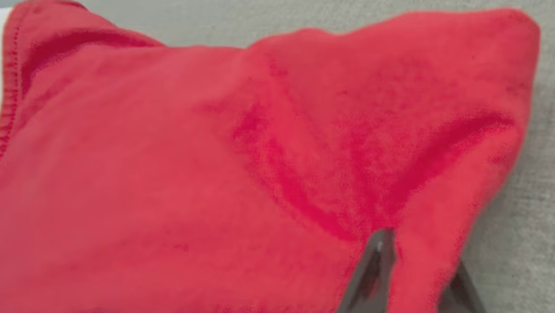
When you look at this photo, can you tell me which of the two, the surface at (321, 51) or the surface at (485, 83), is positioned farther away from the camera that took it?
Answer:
The surface at (321, 51) is the farther one.
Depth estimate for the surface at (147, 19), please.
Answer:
The depth is 25.9 centimeters.
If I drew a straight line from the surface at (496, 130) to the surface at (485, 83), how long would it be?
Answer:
That's roughly 1.0 centimeters.
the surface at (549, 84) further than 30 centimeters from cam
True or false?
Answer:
false
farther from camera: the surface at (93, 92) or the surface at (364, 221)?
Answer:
the surface at (93, 92)
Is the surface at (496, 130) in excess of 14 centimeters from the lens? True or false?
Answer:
false
